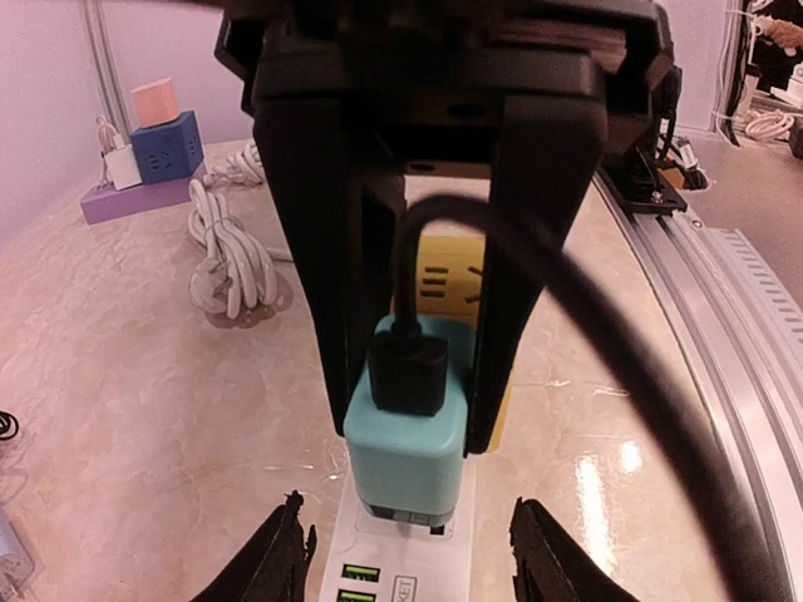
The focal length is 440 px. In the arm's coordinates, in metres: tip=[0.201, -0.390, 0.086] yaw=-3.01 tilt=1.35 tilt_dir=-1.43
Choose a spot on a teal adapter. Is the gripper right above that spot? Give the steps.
Teal adapter: at (405, 457)
Where the gripper would land: (418, 576)
Offset right in the picture: about 0.002 m
Offset up in the picture: about 0.006 m
Picture right, in the arm's axes = (cos(yaw), sin(yaw)) = (cos(-3.01), sin(-3.01)) = (-0.991, -0.131)
Picture up, in the arm's axes = (-sin(yaw), cos(yaw)) = (0.131, -0.991)
Move = offset right * picture right + offset up * picture up = 0.002 * (-0.991, -0.131) + 0.006 * (0.131, -0.991) = (-0.001, -0.006) m
Target = tip + move = (0.201, -0.390) + (-0.001, -0.006) = (0.200, -0.396) m
Distance to move = sqrt((-0.001)^2 + (-0.006)^2) = 0.006 m
Lined up (within 0.02 m)? 0.006 < 0.02, so yes
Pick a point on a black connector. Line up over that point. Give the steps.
Black connector: at (405, 364)
Where the gripper would land: (418, 576)
Offset right in the picture: about 0.003 m
Offset up in the picture: about 0.014 m
Picture right, in the arm's axes = (cos(yaw), sin(yaw)) = (cos(-3.01), sin(-3.01)) = (-0.991, -0.131)
Picture up, in the arm's axes = (-sin(yaw), cos(yaw)) = (0.131, -0.991)
Move = offset right * picture right + offset up * picture up = 0.003 * (-0.991, -0.131) + 0.014 * (0.131, -0.991) = (-0.001, -0.014) m
Target = tip + move = (0.201, -0.390) + (-0.001, -0.014) = (0.200, -0.404) m
Distance to move = sqrt((-0.001)^2 + (-0.014)^2) = 0.014 m
Already lined up (within 0.02 m)? 0.014 < 0.02, so yes
